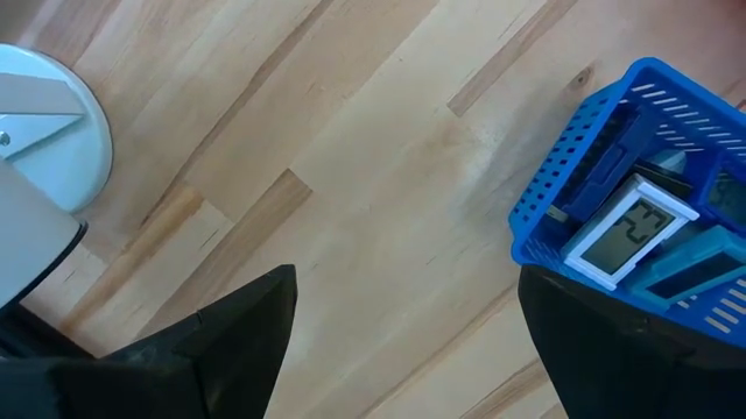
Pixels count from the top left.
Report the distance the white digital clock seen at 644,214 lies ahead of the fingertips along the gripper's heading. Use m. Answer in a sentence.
Moving straight along its axis, the tool tip reaches the level of the white digital clock seen at 644,214 after 0.096 m.

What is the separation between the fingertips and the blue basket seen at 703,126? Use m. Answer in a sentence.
The gap between the jaw tips and the blue basket seen at 703,126 is about 0.191 m.

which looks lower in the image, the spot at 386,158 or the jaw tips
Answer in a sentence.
In the image, the jaw tips appear lower than the spot at 386,158.

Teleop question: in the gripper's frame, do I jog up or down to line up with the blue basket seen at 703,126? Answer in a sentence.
For pointing at the blue basket seen at 703,126, the required vertical shift in the gripper frame is up.

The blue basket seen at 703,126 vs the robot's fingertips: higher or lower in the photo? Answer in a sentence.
In the photo, the blue basket seen at 703,126 appears higher than the robot's fingertips.

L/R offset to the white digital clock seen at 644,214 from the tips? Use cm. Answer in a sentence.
Compared with the fingertips, the white digital clock seen at 644,214 sits off to the side by 13.6 cm right.

